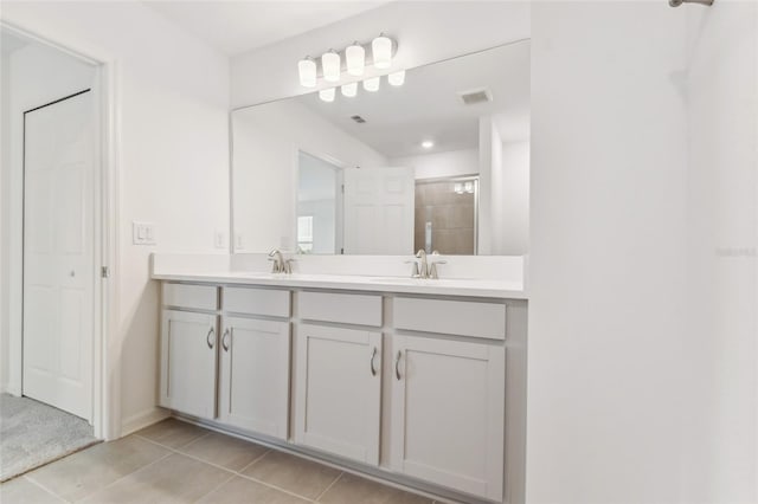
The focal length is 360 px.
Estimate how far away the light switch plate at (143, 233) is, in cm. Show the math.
Edges: (143, 222), (143, 245)
Actual span ≈ 12.7 cm
Span in pixels = 245 - 222 = 23 px
Distance from the camera = focal length × actual span / span in pixels = 360 × 12.7 / 23 = 198.8 cm
